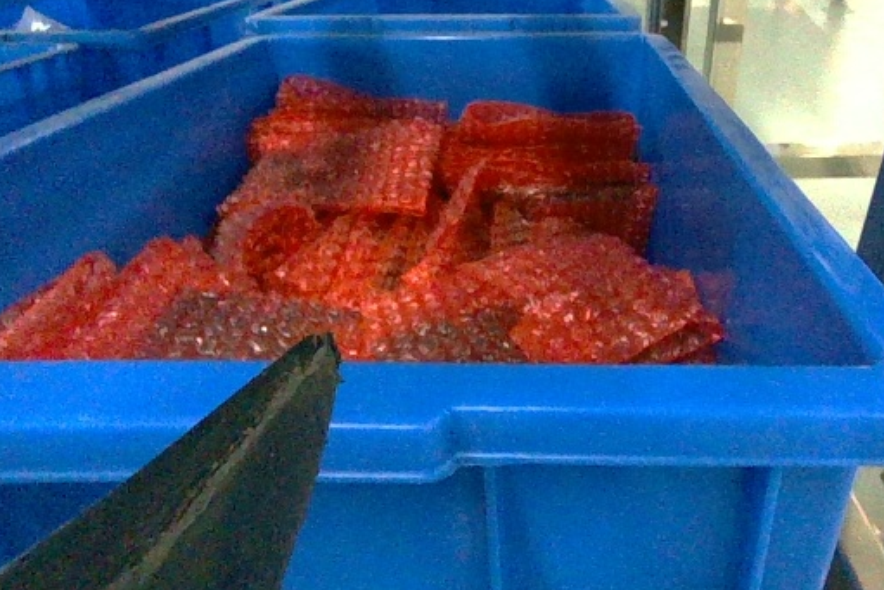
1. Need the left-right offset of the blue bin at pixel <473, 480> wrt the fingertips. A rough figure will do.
left by 3 cm
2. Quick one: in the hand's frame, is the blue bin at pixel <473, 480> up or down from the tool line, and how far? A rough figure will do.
down by 7 cm
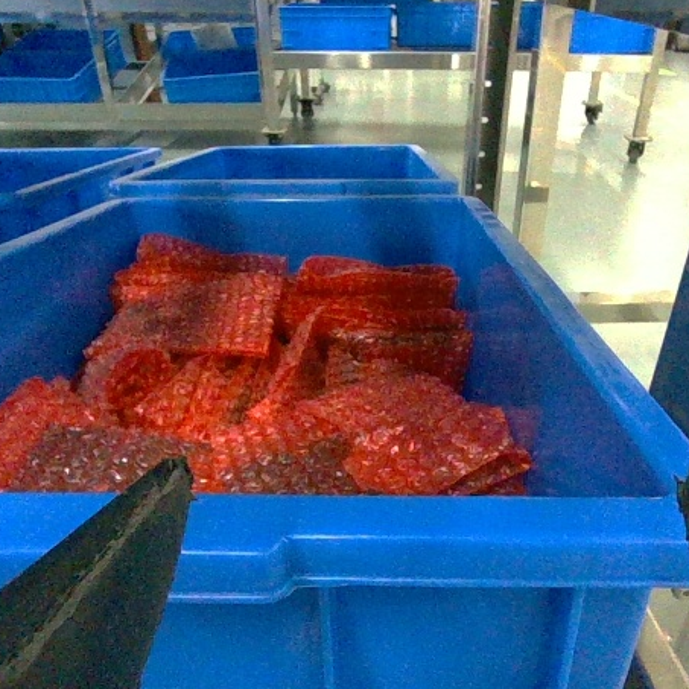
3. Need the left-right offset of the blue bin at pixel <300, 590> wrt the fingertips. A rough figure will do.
left by 3 cm
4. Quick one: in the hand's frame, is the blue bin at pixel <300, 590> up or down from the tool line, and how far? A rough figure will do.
down by 7 cm
